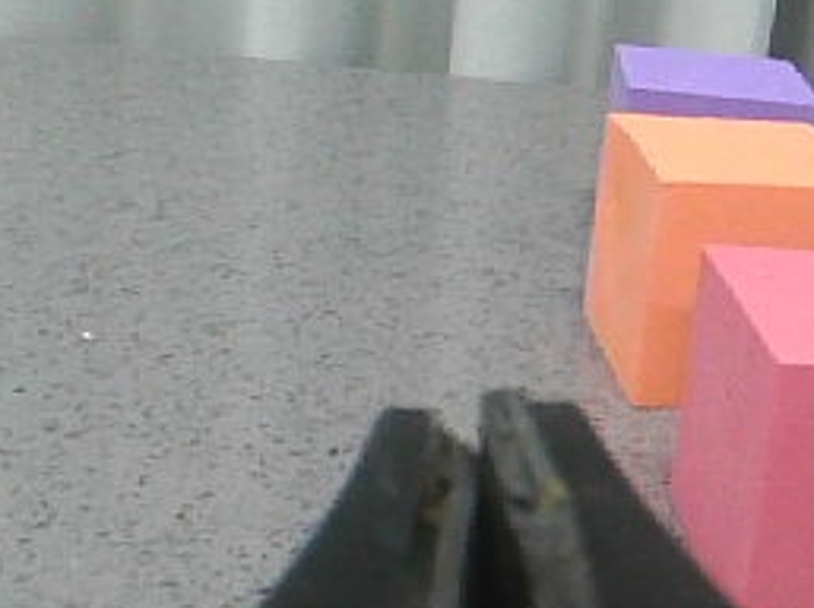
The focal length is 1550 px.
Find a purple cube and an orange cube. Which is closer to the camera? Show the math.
Purple cube: pixel (654, 80), depth ≈ 48.3 cm
Orange cube: pixel (682, 185), depth ≈ 37.8 cm
Depths: 37.8 < 48.3
Closer: orange cube
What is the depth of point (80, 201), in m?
0.50
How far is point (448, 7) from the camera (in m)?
0.72
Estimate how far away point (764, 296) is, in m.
0.31
